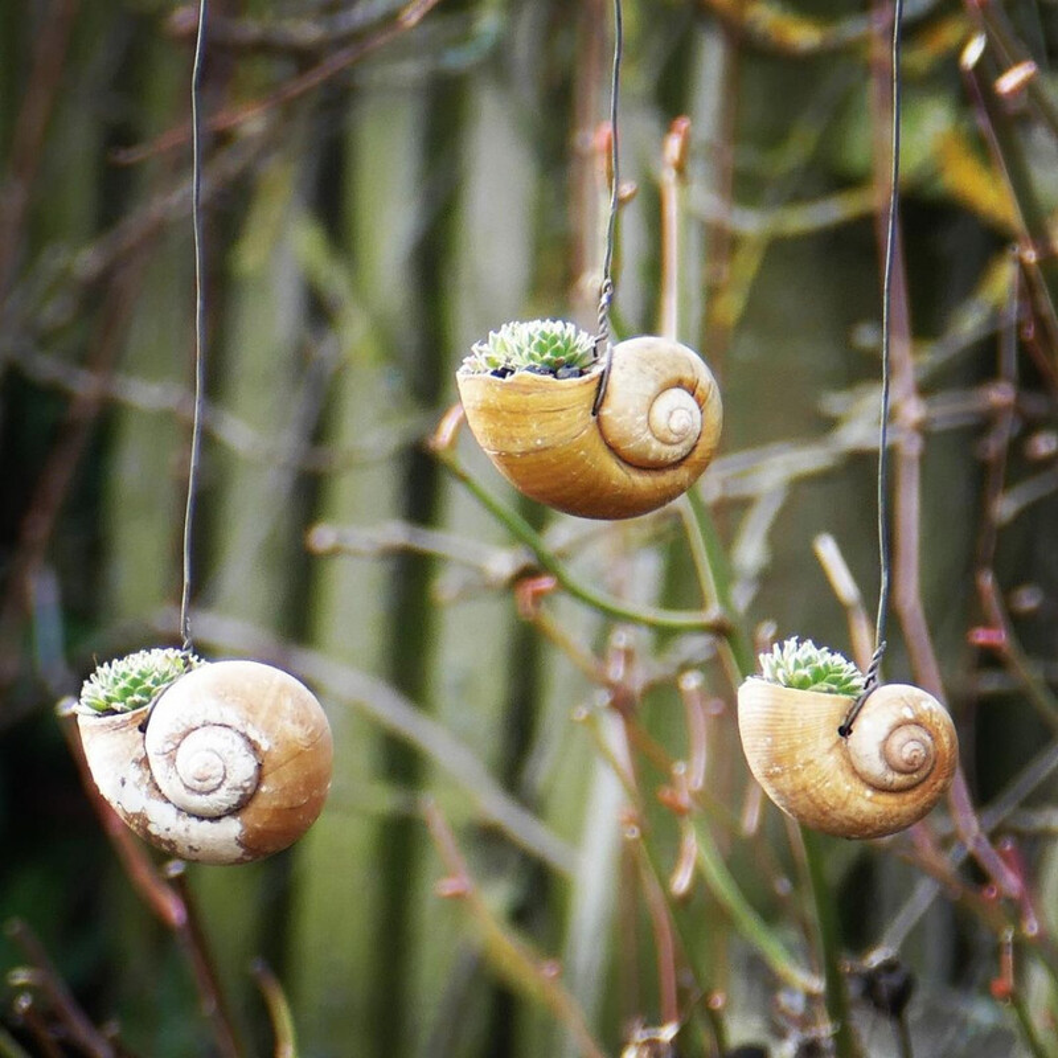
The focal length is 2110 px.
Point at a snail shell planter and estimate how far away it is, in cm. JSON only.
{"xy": [581, 437], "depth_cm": 32.4}
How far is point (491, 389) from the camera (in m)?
0.323
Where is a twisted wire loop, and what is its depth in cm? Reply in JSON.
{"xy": [865, 692], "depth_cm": 32.7}
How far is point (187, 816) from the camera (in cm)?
32.7
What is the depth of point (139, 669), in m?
0.341
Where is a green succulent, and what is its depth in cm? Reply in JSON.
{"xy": [532, 348], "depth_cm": 32.6}
